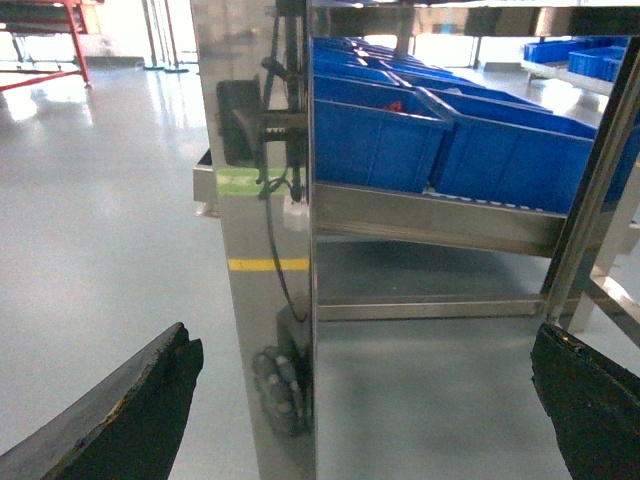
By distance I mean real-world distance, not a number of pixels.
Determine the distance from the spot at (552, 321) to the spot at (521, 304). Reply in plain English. The Euclidean distance from the spot at (552, 321) to the spot at (521, 304) measures 7.9 cm.
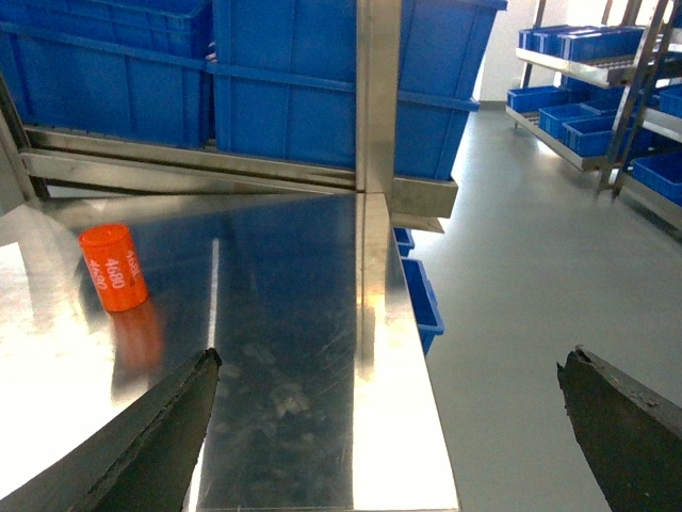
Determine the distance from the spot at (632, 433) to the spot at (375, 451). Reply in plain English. The Euclidean distance from the spot at (632, 433) to the spot at (375, 451) measures 25.9 cm.
